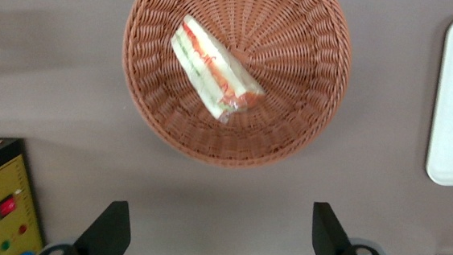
To line the gripper up with the sandwich, it should move 22 millimetres to the left and 63 millimetres up.
The in-plane displacement between the gripper axis and the reddish-brown woven basket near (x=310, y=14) amounts to 98 millimetres to the right and 131 millimetres up.
To be level with the sandwich, the gripper must still advance 208 millimetres.
